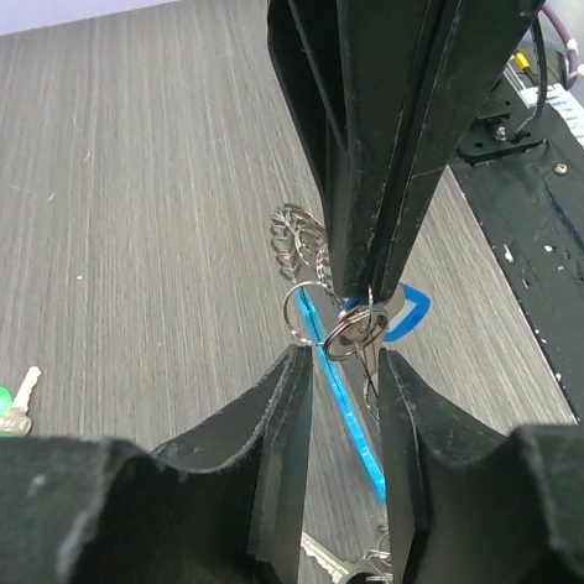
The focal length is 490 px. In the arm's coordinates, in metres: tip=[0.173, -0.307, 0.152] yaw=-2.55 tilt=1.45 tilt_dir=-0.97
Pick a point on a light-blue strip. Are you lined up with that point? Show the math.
Light-blue strip: pixel (355, 427)
Spot straight below the gripper: (344, 358)
Offset right in the picture: about -0.009 m (measured in the arm's xy plane; from this camera angle, the point appears right of the landing spot)
Offset up in the picture: about 0.021 m (measured in the arm's xy plane; from this camera angle, the point appears below the landing spot)
Picture right, in the arm's axes = (cos(yaw), sin(yaw)) = (cos(-2.55), sin(-2.55)) = (-0.830, -0.558)
Picture up, in the arm's axes = (-sin(yaw), cos(yaw)) = (0.558, -0.830)
Move = offset right * picture right + offset up * picture up = -0.009 * (-0.830, -0.558) + 0.021 * (0.558, -0.830) = (0.019, -0.012) m
Target = tip + move = (0.173, -0.307) + (0.019, -0.012) = (0.192, -0.319) m
Length of the move = sqrt(0.019^2 + (-0.012)^2) = 0.022 m
Lined up (within 0.02 m)? 0.022 >= 0.02, so no
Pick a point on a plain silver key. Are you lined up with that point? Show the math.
Plain silver key: pixel (14, 421)
Spot straight below the gripper: (344, 358)
Offset right in the picture: about -0.213 m
Offset up in the picture: about 0.031 m (measured in the arm's xy plane; from this camera angle, the point appears below the landing spot)
Picture right, in the arm's axes = (cos(yaw), sin(yaw)) = (cos(-2.55), sin(-2.55)) = (-0.830, -0.558)
Picture up, in the arm's axes = (-sin(yaw), cos(yaw)) = (0.558, -0.830)
Move = offset right * picture right + offset up * picture up = -0.213 * (-0.830, -0.558) + 0.031 * (0.558, -0.830) = (0.194, 0.093) m
Target = tip + move = (0.173, -0.307) + (0.194, 0.093) = (0.367, -0.214) m
Length of the move = sqrt(0.194^2 + 0.093^2) = 0.215 m
Lined up (within 0.02 m)? 0.215 >= 0.02, so no
